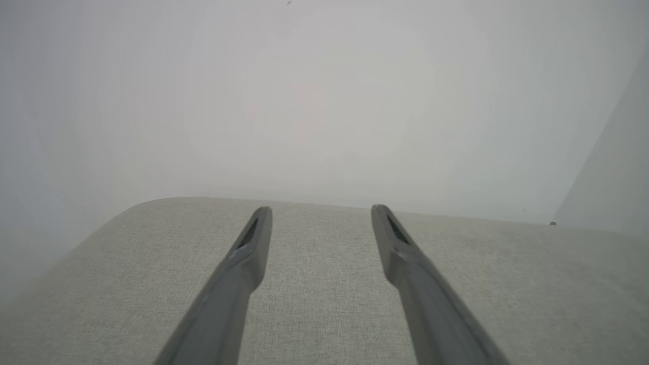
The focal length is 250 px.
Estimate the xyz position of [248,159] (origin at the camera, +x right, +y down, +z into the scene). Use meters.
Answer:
(-0.168, -0.031, 0.564)

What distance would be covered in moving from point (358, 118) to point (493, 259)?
34.6 cm

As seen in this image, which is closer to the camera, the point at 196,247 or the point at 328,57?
the point at 196,247

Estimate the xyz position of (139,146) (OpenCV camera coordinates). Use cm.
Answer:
(-40.2, -5.8, 53.8)

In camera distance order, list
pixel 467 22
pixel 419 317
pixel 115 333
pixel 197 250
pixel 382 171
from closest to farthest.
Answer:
1. pixel 419 317
2. pixel 115 333
3. pixel 197 250
4. pixel 467 22
5. pixel 382 171

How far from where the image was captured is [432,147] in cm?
57.6

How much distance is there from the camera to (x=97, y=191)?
579 millimetres

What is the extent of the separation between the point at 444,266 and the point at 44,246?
0.942 metres

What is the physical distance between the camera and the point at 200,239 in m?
0.340

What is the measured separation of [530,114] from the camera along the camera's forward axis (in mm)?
553

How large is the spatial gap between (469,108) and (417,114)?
11.5cm

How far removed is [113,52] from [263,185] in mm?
380

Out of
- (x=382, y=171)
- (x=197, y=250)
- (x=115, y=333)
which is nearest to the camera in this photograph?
(x=115, y=333)

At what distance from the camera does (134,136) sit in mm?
526

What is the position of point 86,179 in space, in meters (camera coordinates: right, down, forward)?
(-0.555, 0.015, 0.568)

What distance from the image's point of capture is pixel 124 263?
0.959 feet

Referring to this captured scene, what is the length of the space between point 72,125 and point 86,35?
0.652ft

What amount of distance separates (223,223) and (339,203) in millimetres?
308

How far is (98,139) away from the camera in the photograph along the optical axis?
526 millimetres

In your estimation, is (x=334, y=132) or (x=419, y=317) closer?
(x=419, y=317)

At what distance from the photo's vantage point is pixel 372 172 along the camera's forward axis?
1.949 ft

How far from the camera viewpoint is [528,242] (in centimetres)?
40.2

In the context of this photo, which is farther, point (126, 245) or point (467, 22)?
point (467, 22)
